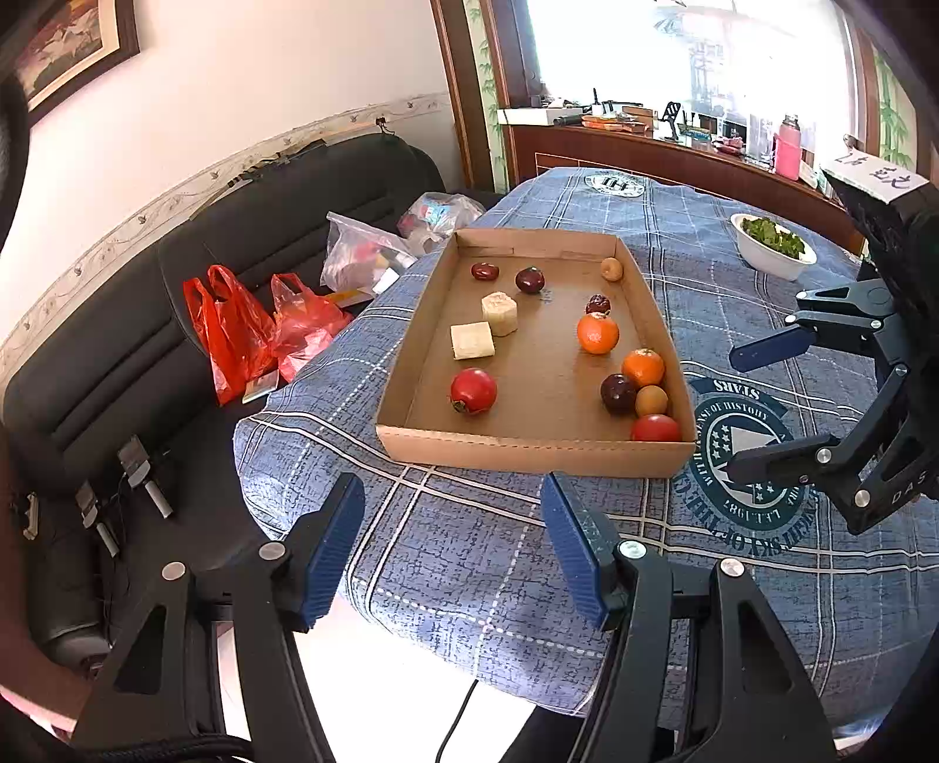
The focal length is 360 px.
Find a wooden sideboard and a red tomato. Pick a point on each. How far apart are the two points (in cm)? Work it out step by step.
Wooden sideboard: pixel (539, 149), depth ≈ 103.2 cm
Red tomato: pixel (470, 388), depth ≈ 24.4 cm
Difference across the image ≈ 86.1 cm
Depth difference = 103.2 - 24.4 = 78.8 cm
Straight-line distance = sqrt(difference across the image^2 + depth difference^2) = sqrt(86.1^2 + 78.8^2) = 116.7 cm
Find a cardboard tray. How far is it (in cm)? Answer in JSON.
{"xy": [549, 419], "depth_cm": 24.7}
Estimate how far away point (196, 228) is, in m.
0.793
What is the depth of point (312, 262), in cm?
99.5
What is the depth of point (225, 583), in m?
0.064
